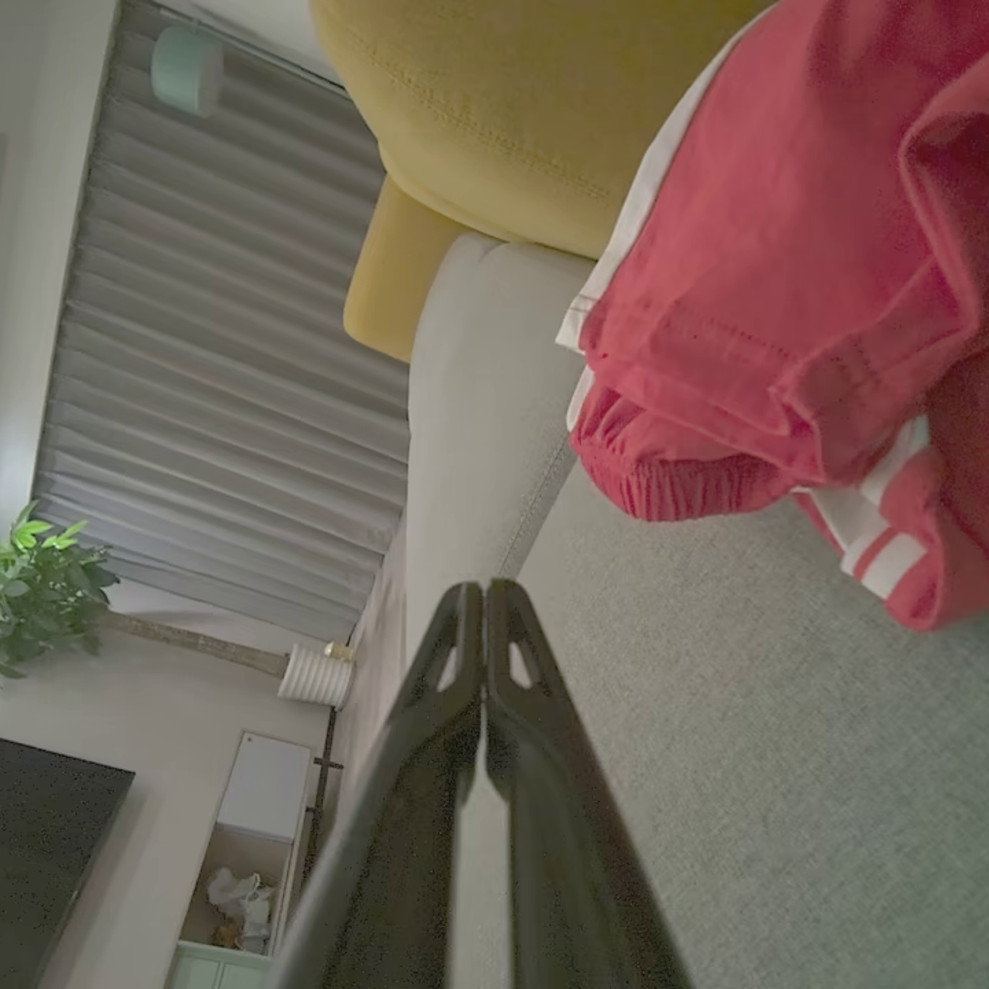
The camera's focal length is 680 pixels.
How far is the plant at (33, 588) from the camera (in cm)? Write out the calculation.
Real size ≈ 64.9 cm
Edges: (3, 539), (70, 649)
Size in the image = √((70 − 3)² + (649 − 539)²) = 129 px
Depth = focal length × real size / size in the image = 680 × 64.9 / 129 = 342.1 cm
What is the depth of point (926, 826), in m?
0.152
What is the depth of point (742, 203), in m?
0.166
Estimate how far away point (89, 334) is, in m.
3.639
